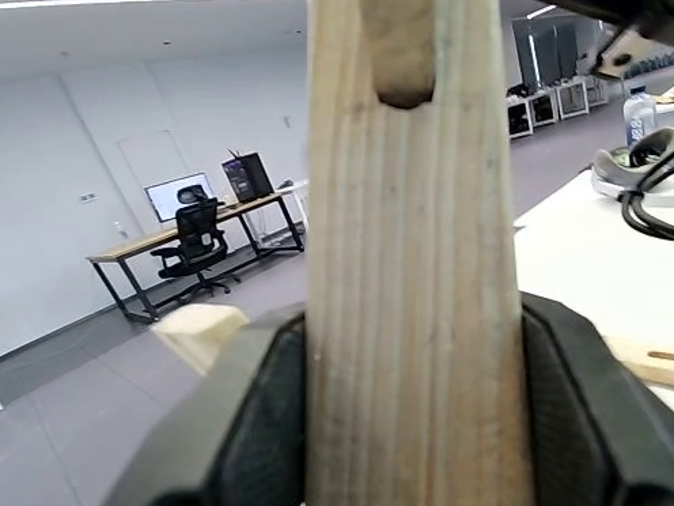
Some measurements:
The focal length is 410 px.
How far is the spot at pixel (329, 165) located from the spot at pixel (364, 497), in centimetres? Round it. 6 centimeters
Give me the range from the camera to the spot at pixel (364, 497). [centimetres] Round it. 7 centimeters
how far away is the spot at pixel (393, 422) from the camera in this shot
[centimetres] Round it. 7 centimeters
Tell me how far into the scene the spot at pixel (336, 49) sits, measured from the camera. [centimetres] Round it. 9 centimeters
